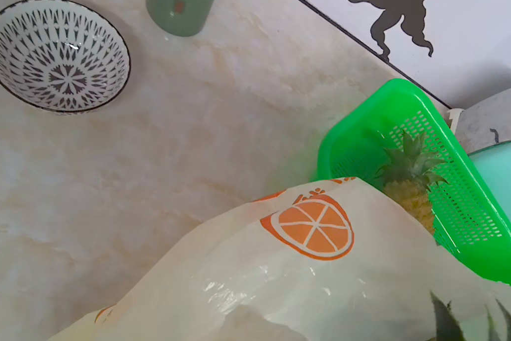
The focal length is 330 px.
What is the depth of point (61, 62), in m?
0.353
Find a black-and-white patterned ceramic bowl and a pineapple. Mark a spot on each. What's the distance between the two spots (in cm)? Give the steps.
Black-and-white patterned ceramic bowl: at (56, 51), depth ~ 35.0 cm
Pineapple: at (407, 176), depth ~ 50.0 cm
Gap across the image ~ 43.3 cm
Depth gap = 50.0 - 35.0 = 15.0 cm
Total distance = sqrt(gap across the image**2 + depth gap**2) = sqrt(43.3**2 + 15.0**2) = 45.8 cm
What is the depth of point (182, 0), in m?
0.391
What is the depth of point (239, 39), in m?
0.498
